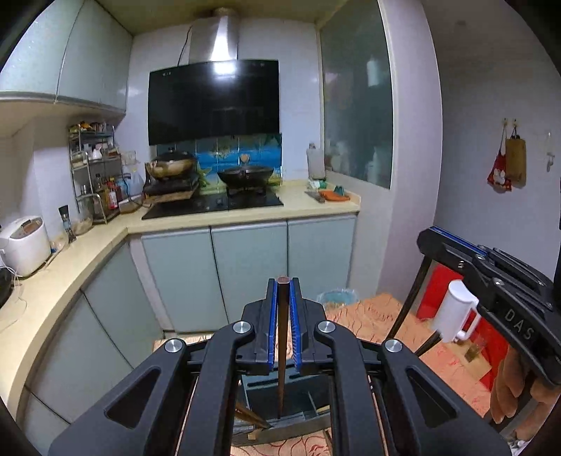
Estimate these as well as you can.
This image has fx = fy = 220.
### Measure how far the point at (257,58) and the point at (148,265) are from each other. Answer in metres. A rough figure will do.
1.49 metres

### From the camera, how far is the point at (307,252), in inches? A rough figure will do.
44 inches

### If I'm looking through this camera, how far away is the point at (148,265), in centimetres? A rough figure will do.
96 centimetres

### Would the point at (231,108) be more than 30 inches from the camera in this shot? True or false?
True

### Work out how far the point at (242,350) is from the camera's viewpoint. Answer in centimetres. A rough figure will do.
7 centimetres

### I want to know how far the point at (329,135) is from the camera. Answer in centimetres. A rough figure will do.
134 centimetres

